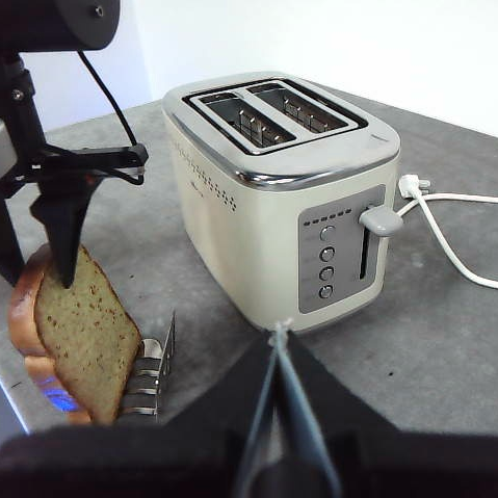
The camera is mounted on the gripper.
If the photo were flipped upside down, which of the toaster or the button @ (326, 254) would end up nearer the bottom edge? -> the toaster
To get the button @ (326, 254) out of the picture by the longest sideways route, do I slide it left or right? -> left
